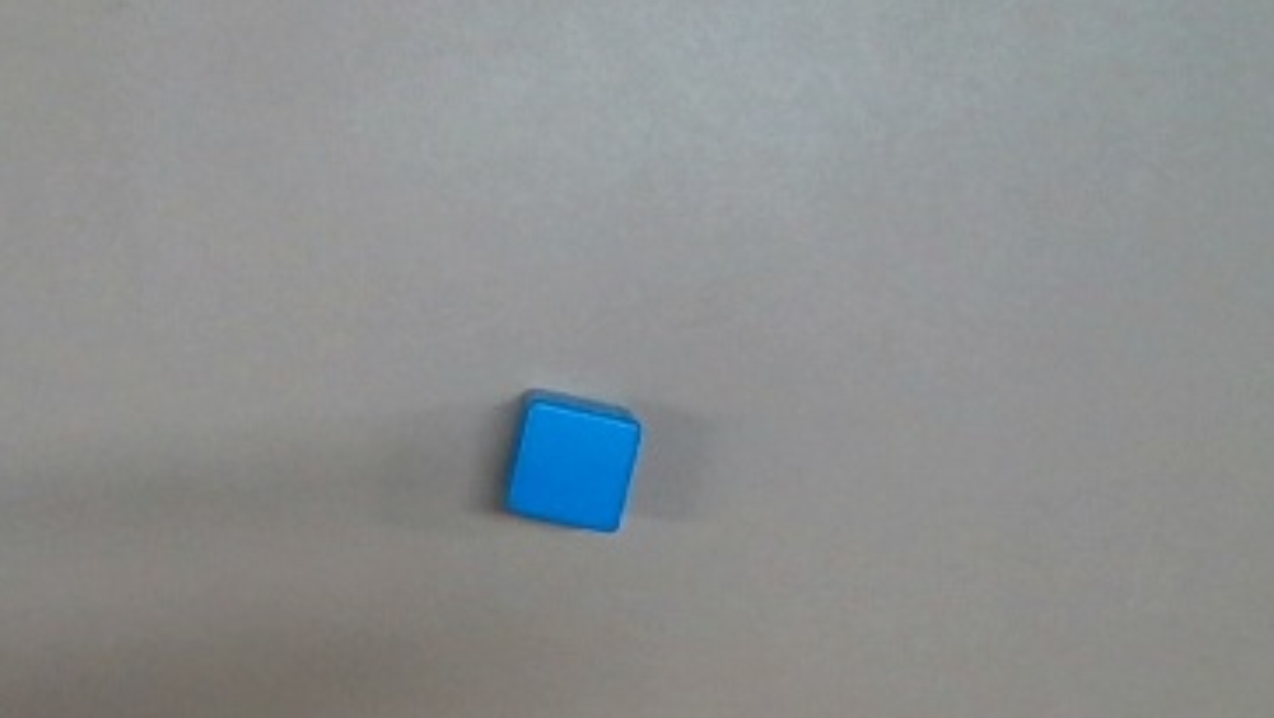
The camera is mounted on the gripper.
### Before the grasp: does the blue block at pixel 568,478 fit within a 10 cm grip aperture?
Yes.

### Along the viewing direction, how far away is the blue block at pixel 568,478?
I'd estimate 581 mm.

